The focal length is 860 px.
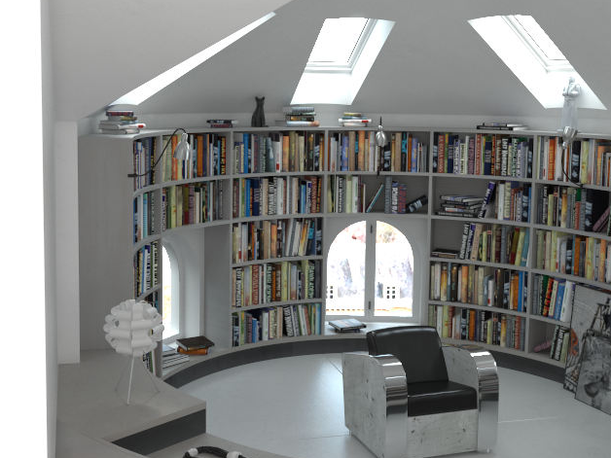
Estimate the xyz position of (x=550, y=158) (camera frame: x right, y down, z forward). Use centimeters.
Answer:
(201, -59, 714)

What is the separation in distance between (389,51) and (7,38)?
494cm

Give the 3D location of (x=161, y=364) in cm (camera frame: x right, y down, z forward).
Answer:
(-110, 103, 662)

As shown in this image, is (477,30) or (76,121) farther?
(477,30)

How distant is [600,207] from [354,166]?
2.10m

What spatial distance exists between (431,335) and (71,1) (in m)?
3.59

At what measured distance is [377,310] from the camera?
34.4 metres

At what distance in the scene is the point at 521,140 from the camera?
738cm

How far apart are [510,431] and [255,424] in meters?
1.80

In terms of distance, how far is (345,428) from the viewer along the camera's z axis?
6196 mm

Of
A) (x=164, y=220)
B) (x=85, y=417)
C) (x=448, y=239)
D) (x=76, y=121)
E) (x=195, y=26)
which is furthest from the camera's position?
(x=448, y=239)

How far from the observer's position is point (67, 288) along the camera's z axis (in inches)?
205

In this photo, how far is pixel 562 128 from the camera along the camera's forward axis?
7.06 metres

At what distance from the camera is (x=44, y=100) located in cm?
277

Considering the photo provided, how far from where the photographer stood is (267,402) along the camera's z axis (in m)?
6.67

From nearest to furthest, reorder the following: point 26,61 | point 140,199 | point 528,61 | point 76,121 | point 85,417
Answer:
point 26,61
point 85,417
point 76,121
point 140,199
point 528,61

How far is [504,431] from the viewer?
6216 mm

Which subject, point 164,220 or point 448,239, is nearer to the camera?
point 164,220

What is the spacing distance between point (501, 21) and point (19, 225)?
5.16 metres

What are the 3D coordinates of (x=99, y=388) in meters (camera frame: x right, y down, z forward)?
(-1.15, 0.89, 4.85)

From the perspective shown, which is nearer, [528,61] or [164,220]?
[164,220]

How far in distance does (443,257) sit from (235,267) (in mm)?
1856

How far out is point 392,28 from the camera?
6782 mm
